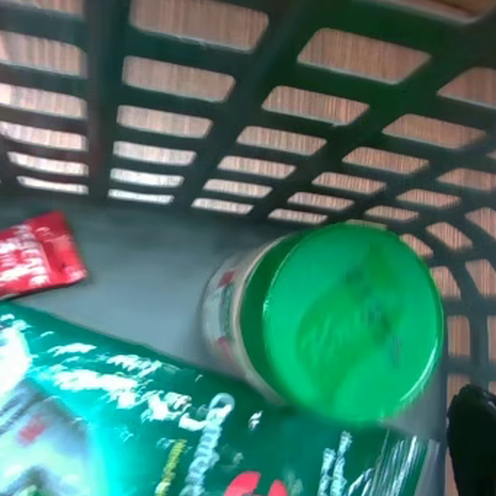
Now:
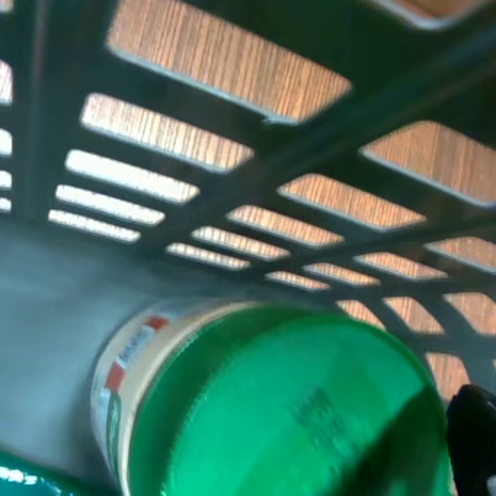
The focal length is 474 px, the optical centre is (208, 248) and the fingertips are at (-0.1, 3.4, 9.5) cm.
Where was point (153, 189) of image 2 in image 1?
[269, 173]
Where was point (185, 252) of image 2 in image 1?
[282, 215]
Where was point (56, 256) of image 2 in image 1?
[193, 232]
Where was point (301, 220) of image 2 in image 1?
[359, 176]
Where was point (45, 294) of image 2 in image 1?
[185, 257]
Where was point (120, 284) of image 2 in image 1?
[231, 245]
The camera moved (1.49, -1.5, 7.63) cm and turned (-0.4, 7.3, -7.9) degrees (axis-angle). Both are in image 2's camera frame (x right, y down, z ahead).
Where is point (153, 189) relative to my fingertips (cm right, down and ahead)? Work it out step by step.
Match in image 1: (269, 173)
Lens distortion: small
Corrected for the turn = (269, 173) rotated by (0.4, -7.3, 7.9) degrees = (218, 175)
Shift in x = 218 - 153 = 65 px
Pixels from centre = 218 - 208 = 10 px
Depth = (focal length × move right - pixels from centre × move ahead) / shift = (474 × 1.49 - 10 × 7.63) / 65 = (706.26 - 76.3) / 65 = 629.96 / 65 = 9.7 cm
Right of the camera = (x - centre x) × depth / focal length = (153 - 208) × 9.7 / 474 = -1.1 cm
Down from the camera = (y - centre y) × depth / focal length = (189 - 248) × 9.7 / 474 = -1.2 cm
Offset = (right, down, depth) - fingertips = (-1.1, -1.2, 9.7) - (-0.1, 3.4, 9.5) = (-1.0, -4.6, 0.2) cm
Between the fingers? no
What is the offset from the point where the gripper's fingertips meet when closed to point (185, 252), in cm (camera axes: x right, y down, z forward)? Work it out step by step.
Match in image 1: (282, 215)
Lens distortion: small
Corrected for the turn = (282, 215) rotated by (0.4, -7.3, 7.9) degrees = (225, 218)
Shift in x = 225 - 185 = 40 px
Pixels from centre = 225 - 208 = 17 px
Depth = (focal length × move right - pixels from centre × move ahead) / shift = (474 × 1.49 - 17 × 7.63) / 40 = (706.26 - 129.71) / 40 = 576.55 / 40 = 14.4 cm
Right of the camera = (x - centre x) × depth / focal length = (185 - 208) × 14.4 / 474 = -0.7 cm
Down from the camera = (y - centre y) × depth / focal length = (252 - 248) × 14.4 / 474 = 0.1 cm
Offset = (right, down, depth) - fingertips = (-0.7, 0.1, 14.4) - (-0.1, 3.4, 9.5) = (-0.6, -3.3, 4.9) cm
Between the fingers? no
